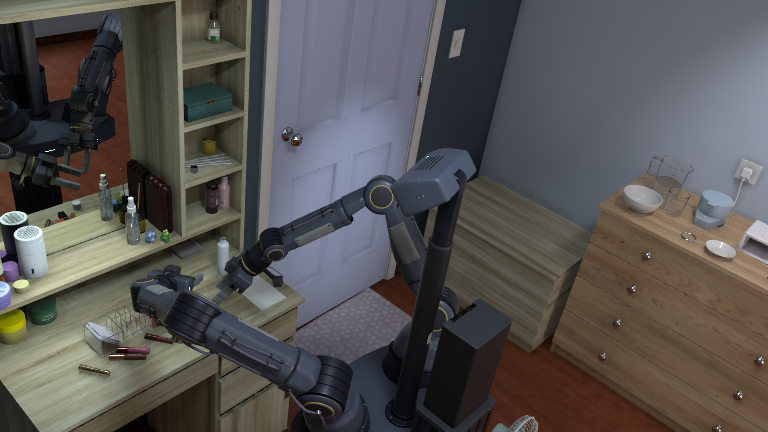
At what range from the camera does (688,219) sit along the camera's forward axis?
271.9cm

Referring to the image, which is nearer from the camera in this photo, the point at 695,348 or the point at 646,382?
the point at 695,348

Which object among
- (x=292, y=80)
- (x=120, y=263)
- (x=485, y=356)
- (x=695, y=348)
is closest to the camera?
(x=485, y=356)

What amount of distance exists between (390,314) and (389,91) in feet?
3.527

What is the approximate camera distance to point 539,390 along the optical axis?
116.74 inches

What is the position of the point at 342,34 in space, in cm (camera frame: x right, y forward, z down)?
(-14.5, 239.5, -63.3)

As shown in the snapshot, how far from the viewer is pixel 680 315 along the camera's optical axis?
2654 mm

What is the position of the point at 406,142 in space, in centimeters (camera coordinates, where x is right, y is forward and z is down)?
(9.9, 301.4, -32.3)

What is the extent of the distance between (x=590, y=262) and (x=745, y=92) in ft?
2.898

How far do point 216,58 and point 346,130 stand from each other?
0.894 m

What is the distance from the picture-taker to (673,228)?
264.4 centimetres

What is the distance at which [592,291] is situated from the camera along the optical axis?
2892 mm

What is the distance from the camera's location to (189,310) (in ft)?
4.462

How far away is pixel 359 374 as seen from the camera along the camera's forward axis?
180.0 cm

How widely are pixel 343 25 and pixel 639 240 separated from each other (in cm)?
139.2

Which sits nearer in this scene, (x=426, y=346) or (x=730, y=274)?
(x=426, y=346)

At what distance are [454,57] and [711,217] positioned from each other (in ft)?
4.036

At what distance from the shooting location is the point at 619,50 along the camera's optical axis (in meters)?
2.936

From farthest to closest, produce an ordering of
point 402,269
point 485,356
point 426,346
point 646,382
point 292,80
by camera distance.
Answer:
point 646,382 > point 292,80 > point 402,269 > point 426,346 > point 485,356

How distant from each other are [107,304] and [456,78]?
1.790m

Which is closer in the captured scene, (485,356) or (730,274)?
(485,356)

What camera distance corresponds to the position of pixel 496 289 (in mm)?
3161

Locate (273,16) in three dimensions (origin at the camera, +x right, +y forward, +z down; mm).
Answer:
(-338, 2100, -610)
